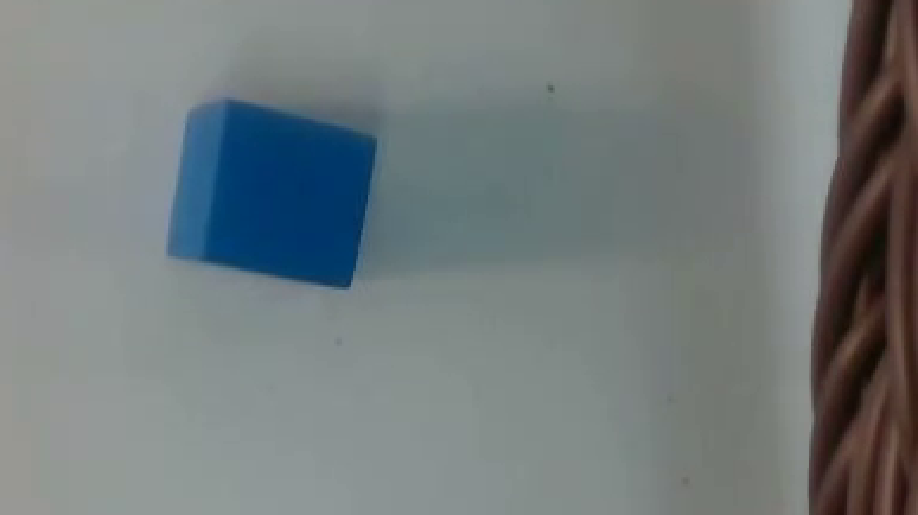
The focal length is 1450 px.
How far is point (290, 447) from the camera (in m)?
0.30
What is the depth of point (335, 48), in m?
0.29
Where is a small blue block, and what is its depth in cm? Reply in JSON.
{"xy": [273, 183], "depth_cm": 26.1}
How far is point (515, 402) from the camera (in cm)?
31.5
